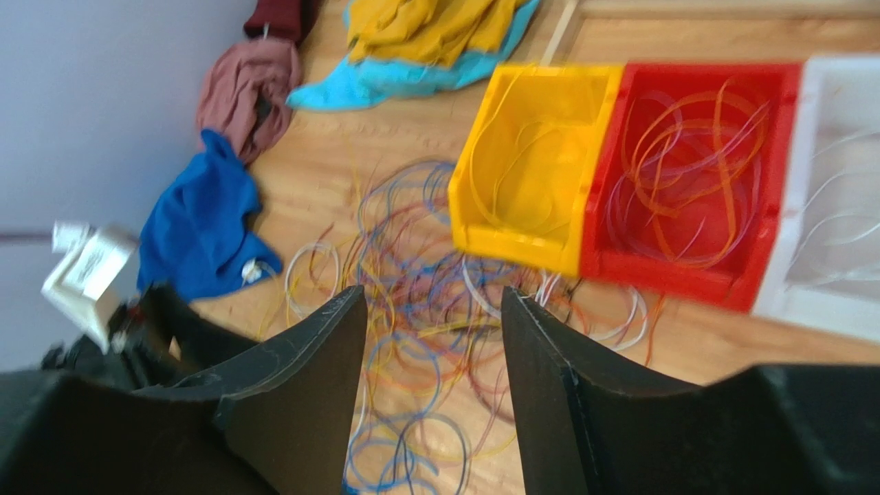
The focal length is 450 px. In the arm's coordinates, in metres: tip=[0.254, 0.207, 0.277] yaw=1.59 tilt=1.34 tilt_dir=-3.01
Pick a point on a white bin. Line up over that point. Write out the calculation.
White bin: at (837, 237)
Going straight down, the gripper lands at: (570, 388)
Offset right in the image ≈ 0.209 m
Offset up in the image ≈ 0.097 m
Image right, in the arm's axes = (cos(yaw), sin(yaw)) = (cos(1.59), sin(1.59)) = (-0.019, 1.000)
Image up, in the arm's axes = (-sin(yaw), cos(yaw)) = (-1.000, -0.019)
Move = offset right · image right + offset up · image up = 0.209 · (-0.019, 1.000) + 0.097 · (-1.000, -0.019) = (-0.101, 0.207) m
Goal = tip + move = (0.254, 0.207) + (-0.101, 0.207) = (0.153, 0.414) m
Distance to move = √((-0.101)² + 0.207²) = 0.230 m
Lined up before the move (within 0.02 m)? 0.230 ≥ 0.02, so no
